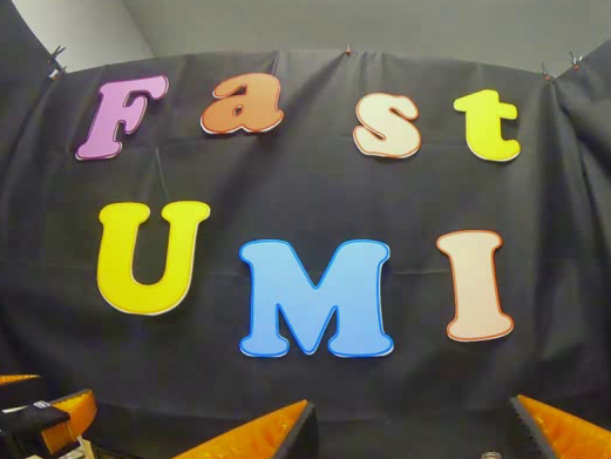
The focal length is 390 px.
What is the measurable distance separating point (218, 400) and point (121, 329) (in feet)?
1.016

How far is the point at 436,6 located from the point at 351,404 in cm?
222.9

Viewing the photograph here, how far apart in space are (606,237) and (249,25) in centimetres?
245.6

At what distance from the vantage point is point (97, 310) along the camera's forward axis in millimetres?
843

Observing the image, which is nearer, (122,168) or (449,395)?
(449,395)

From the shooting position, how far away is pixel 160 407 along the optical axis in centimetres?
75.1

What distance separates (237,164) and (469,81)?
2.457ft

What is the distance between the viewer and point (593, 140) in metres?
0.773

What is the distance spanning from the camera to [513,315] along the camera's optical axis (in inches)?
28.57

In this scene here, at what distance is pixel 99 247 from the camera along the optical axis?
89.8 cm

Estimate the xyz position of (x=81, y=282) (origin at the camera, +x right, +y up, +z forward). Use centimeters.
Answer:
(-61.3, -14.2, 87.1)

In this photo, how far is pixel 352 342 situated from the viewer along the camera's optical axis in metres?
0.750

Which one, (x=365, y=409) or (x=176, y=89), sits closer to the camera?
(x=365, y=409)

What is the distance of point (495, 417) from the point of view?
0.645m

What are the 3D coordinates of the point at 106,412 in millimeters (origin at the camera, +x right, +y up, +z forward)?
(-551, -497, 760)

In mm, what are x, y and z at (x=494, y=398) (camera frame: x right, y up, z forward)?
(387, -419, 662)

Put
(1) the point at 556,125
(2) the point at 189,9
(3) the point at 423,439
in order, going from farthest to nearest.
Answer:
(2) the point at 189,9
(1) the point at 556,125
(3) the point at 423,439

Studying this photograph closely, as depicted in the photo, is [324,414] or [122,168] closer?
[324,414]

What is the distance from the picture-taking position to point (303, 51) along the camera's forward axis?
3.565 ft

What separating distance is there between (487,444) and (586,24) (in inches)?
91.28

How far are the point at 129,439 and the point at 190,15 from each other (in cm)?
260.0

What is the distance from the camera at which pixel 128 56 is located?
222.8 centimetres

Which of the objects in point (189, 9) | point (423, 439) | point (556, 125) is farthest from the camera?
point (189, 9)
